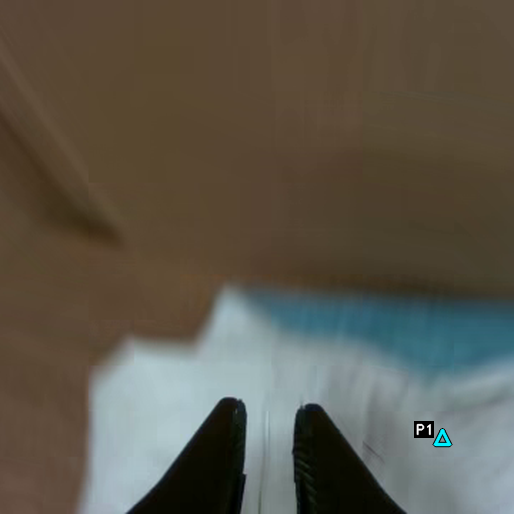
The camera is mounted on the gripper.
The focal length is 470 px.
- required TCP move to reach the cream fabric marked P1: Right by 86mm, down by 112mm, forward by 99mm
